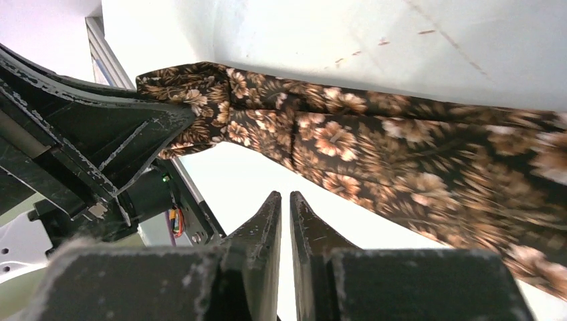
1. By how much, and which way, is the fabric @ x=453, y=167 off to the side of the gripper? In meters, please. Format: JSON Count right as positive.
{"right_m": 0.070}
